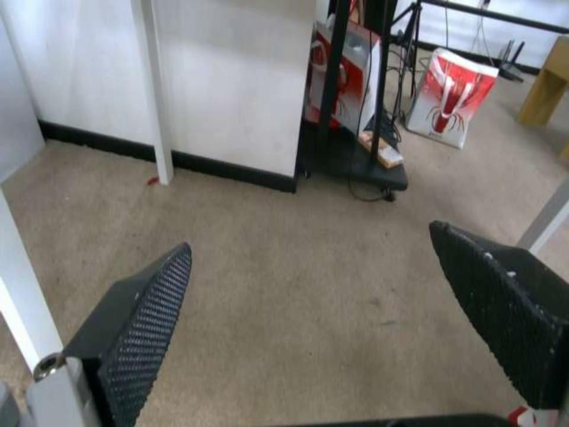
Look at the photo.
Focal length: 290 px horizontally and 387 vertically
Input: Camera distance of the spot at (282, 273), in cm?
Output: 81.0 cm
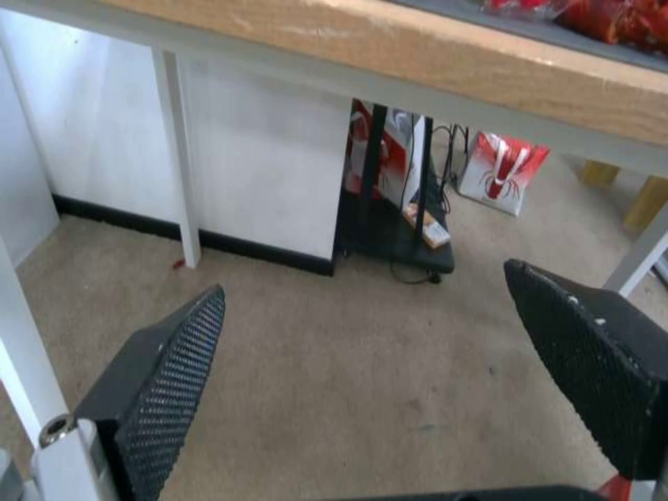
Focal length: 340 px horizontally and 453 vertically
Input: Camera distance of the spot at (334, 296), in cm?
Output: 107.2 cm
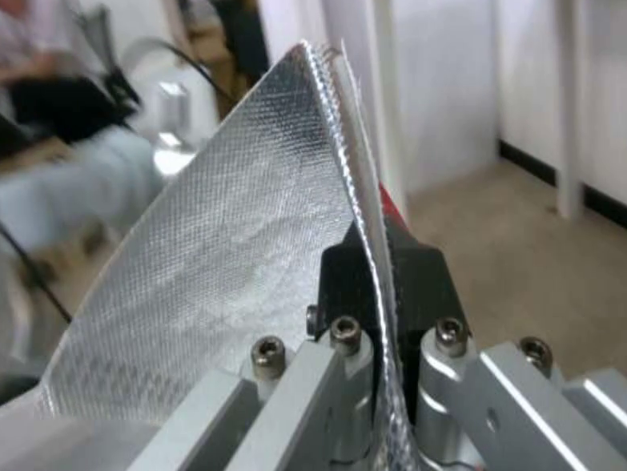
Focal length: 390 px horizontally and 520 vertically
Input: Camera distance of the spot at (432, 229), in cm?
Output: 125.3 cm
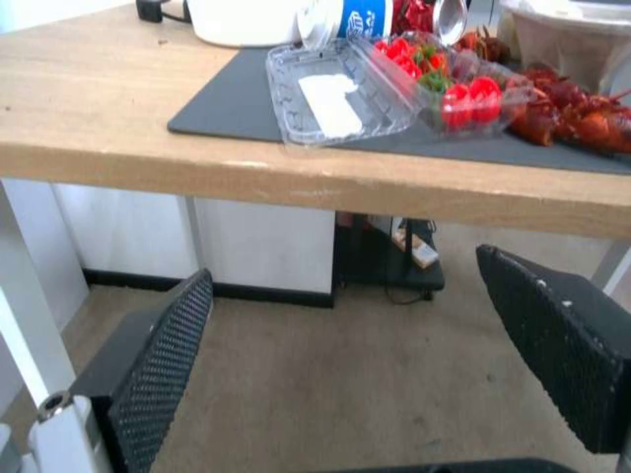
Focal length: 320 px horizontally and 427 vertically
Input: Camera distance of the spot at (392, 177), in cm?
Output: 21.0 cm
